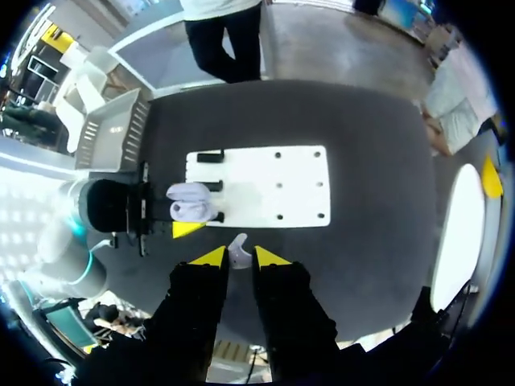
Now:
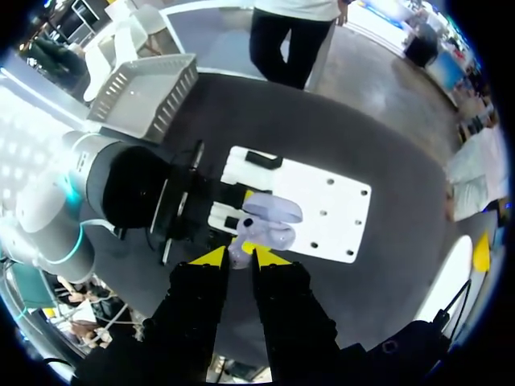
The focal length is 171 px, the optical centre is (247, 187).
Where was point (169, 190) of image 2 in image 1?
[131, 202]
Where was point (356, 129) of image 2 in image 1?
[294, 97]
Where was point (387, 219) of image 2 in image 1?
[355, 173]
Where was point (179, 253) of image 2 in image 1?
[173, 255]
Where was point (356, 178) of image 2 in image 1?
[306, 143]
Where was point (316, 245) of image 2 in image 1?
[281, 217]
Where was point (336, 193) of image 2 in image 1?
[287, 163]
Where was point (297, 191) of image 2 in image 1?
[249, 173]
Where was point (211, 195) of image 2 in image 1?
[156, 196]
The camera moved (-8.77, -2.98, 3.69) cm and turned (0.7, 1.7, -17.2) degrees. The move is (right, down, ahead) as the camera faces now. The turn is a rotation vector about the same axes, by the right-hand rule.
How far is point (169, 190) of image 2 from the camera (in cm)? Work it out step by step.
In image 1: (131, 202)
Lens distortion: too large to triangulate
Estimated depth ≈ 14.7 cm
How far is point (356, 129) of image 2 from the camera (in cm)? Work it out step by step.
In image 1: (294, 97)
Lens distortion: too large to triangulate
Estimated depth ≈ 30.4 cm
